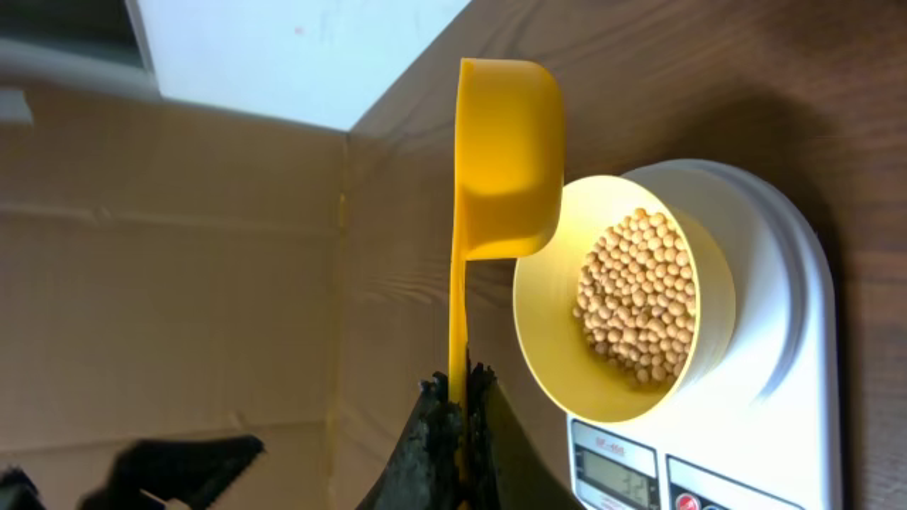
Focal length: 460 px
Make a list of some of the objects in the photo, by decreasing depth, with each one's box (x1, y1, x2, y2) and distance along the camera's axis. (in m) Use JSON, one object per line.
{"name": "cardboard box", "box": [0, 86, 344, 510], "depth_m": 0.812}
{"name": "yellow bowl", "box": [513, 176, 736, 424], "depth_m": 0.264}
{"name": "white digital kitchen scale", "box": [567, 160, 843, 510], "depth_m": 0.206}

